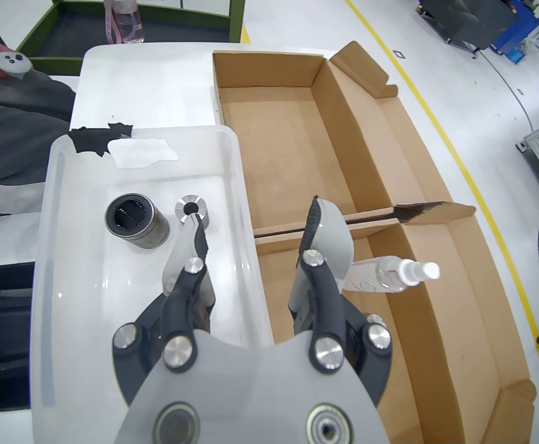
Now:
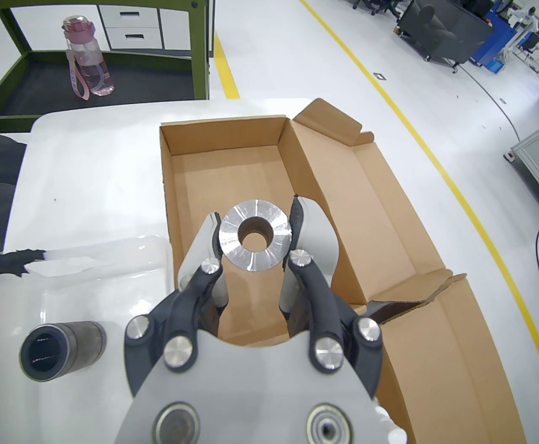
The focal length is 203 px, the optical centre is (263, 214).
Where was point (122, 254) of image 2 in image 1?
[191, 145]
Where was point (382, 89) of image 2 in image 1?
[401, 68]
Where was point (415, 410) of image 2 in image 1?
[434, 296]
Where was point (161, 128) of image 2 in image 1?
[214, 54]
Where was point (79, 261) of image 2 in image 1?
[155, 147]
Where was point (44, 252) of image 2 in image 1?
[132, 128]
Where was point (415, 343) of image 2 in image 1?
[432, 251]
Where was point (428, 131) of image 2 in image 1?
[443, 113]
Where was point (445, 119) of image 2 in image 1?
[461, 103]
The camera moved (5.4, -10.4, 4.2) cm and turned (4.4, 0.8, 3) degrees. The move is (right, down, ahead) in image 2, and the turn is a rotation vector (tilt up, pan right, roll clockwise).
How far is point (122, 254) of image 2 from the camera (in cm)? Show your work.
Same point in image 1: (191, 145)
Lens distortion: small
With the camera's turn undone = (191, 145) rotated by (-4.4, -0.8, -3) degrees = (186, 166)
Disparity in y = 166 - 254 = -88 px
Pixels from centre = 166 - 214 = -48 px
Depth = (focal length * move down - pixels from centre * move ahead) / disparity = (203 * (-10.4) - (-48) * 4.2) / (-88) = (-2111.2 - (-201.6)) / (-88) = -1909.6 / (-88) = 21.7 cm
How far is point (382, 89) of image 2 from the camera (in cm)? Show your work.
Same point in image 1: (401, 68)
Lens distortion: too large to triangulate
Depth by eye ≈ 177.2 cm
